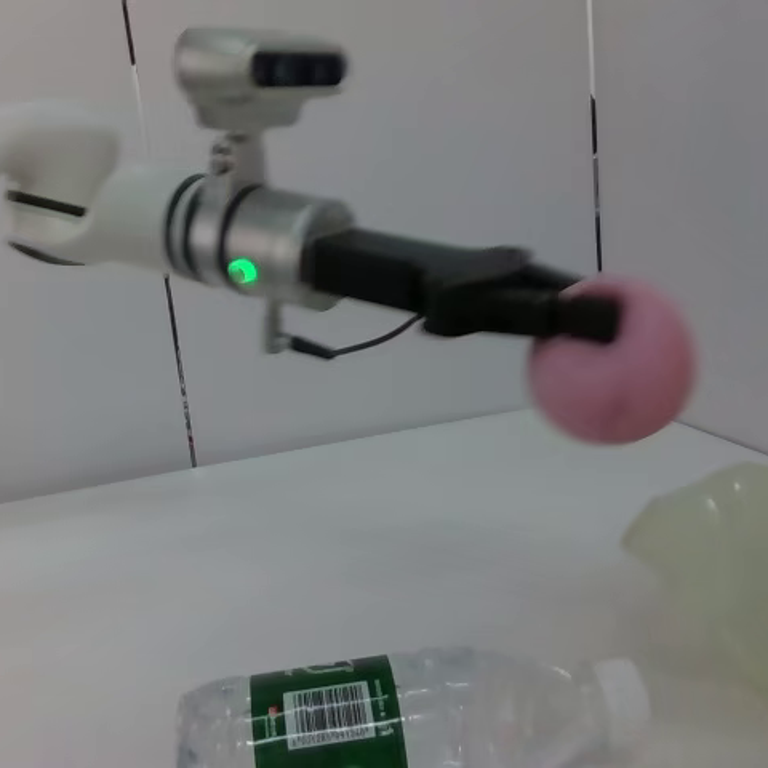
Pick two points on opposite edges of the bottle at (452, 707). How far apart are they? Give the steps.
Physical span: about 17.7 cm
Edge pixels: (178, 707), (647, 707)
Apparent span = 647 - 178 = 469 px
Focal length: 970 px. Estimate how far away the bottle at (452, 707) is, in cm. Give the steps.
Depth = focal length * physical span / apparent span = 970 * 17.7 / 469 = 36.6 cm
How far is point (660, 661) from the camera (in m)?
0.468
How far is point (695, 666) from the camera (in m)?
0.461
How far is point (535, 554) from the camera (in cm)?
60.5
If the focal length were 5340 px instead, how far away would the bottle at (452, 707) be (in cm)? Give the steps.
Depth = focal length * physical span / apparent span = 5340 * 17.7 / 469 = 201.5 cm
